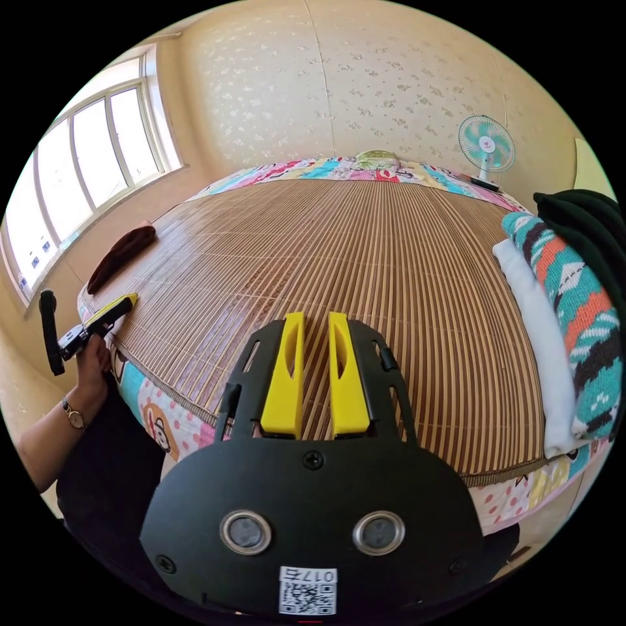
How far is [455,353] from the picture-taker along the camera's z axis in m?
0.139

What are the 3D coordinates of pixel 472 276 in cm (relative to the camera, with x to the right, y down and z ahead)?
(22.2, -6.2, 19.5)

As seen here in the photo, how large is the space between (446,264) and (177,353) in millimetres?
369

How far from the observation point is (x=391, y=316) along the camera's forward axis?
6.81 inches

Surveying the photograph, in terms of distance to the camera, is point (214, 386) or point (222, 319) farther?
point (222, 319)

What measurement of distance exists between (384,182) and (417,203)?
0.814 ft

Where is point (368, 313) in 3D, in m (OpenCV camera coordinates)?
(0.055, -0.006, 0.179)

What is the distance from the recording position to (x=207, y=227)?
421 mm

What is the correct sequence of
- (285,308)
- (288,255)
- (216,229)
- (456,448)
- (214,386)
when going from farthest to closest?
(216,229), (288,255), (285,308), (214,386), (456,448)

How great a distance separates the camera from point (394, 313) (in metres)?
0.174

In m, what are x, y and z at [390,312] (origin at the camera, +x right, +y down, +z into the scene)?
(0.078, -0.008, 0.177)

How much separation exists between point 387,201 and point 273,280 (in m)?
0.375

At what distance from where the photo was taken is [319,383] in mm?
142

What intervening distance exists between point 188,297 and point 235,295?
0.289 ft

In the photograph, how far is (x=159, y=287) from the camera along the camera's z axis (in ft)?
0.892

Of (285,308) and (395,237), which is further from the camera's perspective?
(395,237)

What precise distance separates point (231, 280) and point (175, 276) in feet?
0.496

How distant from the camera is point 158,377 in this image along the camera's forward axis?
0.156 metres

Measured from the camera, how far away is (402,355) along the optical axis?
5.76 inches

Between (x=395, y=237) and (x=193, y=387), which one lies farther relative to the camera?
(x=395, y=237)

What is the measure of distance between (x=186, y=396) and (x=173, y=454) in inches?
2.59

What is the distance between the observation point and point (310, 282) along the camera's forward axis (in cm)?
21.8

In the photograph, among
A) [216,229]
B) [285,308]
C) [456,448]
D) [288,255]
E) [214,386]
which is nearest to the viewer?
[456,448]
